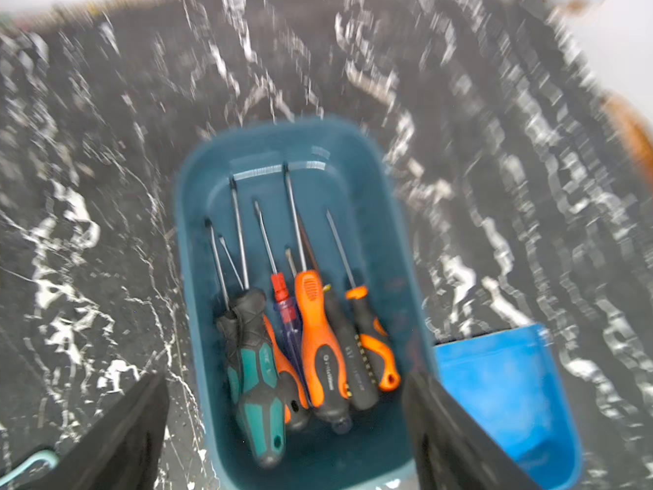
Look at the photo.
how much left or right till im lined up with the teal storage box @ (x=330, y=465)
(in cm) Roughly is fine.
right: 3

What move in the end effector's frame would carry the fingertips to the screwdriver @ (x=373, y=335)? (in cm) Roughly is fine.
right: 7, then down: 13, then forward: 14

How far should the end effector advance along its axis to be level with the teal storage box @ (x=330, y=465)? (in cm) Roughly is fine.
8

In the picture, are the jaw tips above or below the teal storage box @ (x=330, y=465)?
above

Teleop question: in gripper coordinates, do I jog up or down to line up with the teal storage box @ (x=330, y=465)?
down

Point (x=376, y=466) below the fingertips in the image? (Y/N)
Y

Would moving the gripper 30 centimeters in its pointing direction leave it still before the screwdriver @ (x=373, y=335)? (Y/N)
N

